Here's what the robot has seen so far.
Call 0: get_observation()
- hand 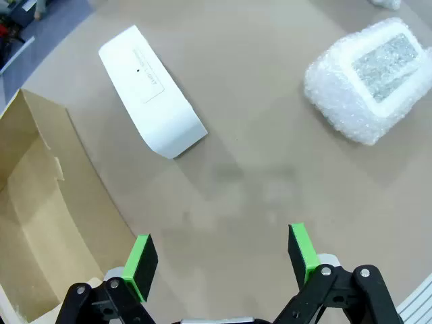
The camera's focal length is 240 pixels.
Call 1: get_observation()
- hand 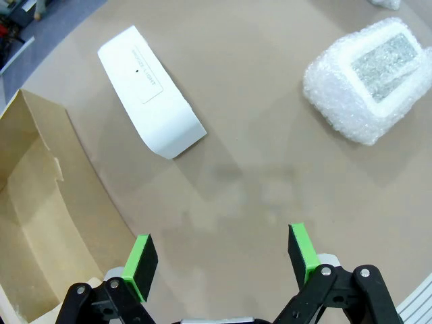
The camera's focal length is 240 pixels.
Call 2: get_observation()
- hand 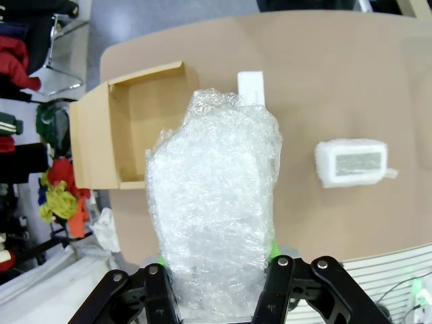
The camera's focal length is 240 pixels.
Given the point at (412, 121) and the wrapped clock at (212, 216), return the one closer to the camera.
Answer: The wrapped clock at (212, 216)
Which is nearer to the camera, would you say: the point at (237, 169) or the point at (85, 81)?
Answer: The point at (237, 169)
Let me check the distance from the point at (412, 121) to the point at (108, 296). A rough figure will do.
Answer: 633mm
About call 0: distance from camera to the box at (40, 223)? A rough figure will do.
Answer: 280mm
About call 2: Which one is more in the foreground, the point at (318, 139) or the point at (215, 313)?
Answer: The point at (215, 313)
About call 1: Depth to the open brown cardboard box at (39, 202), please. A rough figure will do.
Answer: 284mm
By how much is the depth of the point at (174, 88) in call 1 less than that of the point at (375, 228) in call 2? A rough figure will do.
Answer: 289mm
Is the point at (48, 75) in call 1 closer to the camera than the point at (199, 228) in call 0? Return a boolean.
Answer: False
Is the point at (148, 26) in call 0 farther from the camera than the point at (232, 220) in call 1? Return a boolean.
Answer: True
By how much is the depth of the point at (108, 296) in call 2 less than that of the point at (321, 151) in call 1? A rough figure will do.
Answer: 151mm
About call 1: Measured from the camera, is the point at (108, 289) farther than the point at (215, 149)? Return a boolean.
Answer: False
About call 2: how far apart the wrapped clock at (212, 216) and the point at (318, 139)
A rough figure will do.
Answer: 454mm
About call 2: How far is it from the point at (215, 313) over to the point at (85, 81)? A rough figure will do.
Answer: 1959mm
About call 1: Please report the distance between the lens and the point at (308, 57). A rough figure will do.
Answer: 248mm
